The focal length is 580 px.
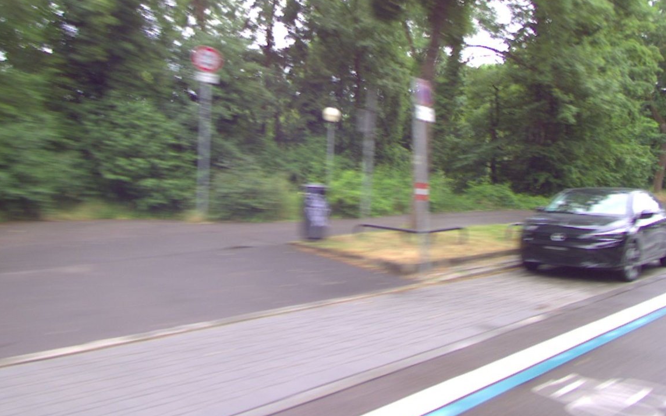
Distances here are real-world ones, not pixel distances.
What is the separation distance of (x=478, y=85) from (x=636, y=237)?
2292 centimetres

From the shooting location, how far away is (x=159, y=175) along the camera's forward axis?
62.2 feet

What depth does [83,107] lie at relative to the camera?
17509 millimetres

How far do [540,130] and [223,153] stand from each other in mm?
16589

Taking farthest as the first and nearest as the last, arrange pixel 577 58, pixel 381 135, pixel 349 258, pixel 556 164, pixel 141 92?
pixel 381 135 → pixel 556 164 → pixel 577 58 → pixel 141 92 → pixel 349 258

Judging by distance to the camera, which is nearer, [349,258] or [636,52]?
[349,258]

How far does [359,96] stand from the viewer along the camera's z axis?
3230cm

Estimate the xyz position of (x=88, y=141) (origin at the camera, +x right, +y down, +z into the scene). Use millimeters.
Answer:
(-7536, -1949, 16946)

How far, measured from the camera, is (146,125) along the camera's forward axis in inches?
708

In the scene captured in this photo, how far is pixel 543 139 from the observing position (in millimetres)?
29450

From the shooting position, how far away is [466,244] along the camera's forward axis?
36.7ft

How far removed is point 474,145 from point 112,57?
19940 mm

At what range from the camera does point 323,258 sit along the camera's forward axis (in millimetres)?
9677

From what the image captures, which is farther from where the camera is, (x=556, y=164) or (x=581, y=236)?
(x=556, y=164)

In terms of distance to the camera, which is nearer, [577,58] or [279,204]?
[279,204]

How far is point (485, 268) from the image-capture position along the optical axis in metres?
10.2

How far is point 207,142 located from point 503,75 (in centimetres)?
1735

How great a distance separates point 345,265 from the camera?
942 cm

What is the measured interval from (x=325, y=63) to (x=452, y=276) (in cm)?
2238

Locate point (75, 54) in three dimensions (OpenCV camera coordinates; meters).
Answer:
(-7.39, -4.23, 15.69)

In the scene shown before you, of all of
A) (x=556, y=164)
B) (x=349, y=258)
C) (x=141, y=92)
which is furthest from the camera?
(x=556, y=164)

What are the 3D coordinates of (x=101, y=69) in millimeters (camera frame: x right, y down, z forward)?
(-7807, -4479, 18514)

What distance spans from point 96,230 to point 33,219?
11.4 ft
